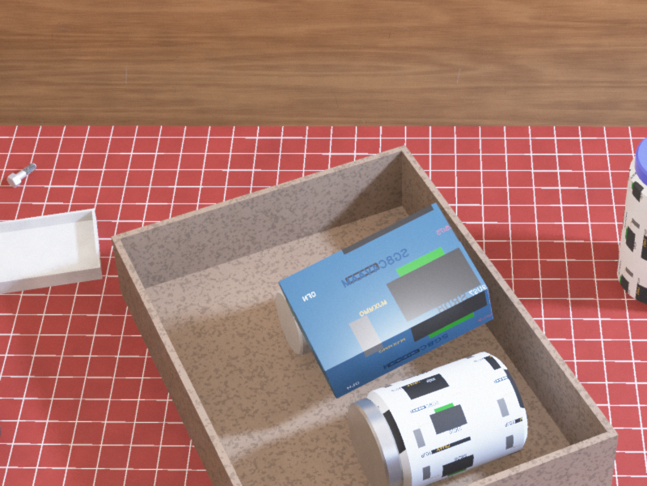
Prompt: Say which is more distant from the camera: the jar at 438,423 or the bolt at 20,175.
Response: the bolt

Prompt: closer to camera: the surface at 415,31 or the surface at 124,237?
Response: the surface at 124,237

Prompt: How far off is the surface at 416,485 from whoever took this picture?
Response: about 4.3 feet

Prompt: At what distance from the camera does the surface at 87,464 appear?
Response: about 4.5 feet

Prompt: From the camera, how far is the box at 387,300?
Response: about 4.4 feet

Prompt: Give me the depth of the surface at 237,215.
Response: about 5.0 feet

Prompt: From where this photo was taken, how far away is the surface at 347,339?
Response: about 4.4 feet

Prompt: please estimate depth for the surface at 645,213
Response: about 4.7 feet

